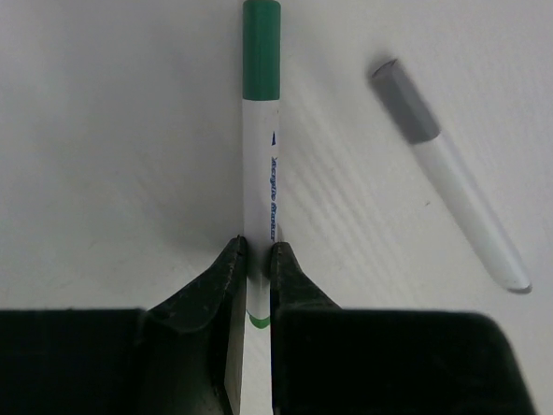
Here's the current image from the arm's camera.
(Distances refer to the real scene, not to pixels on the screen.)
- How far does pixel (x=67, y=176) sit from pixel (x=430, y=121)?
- The distance is about 133 millimetres.
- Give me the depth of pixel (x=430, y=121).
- Approximately 135 millimetres.
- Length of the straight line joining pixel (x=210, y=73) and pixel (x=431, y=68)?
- Looks like 78 millimetres.
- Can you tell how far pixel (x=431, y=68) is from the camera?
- 131 millimetres.
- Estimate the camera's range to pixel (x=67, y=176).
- 130 millimetres from the camera.
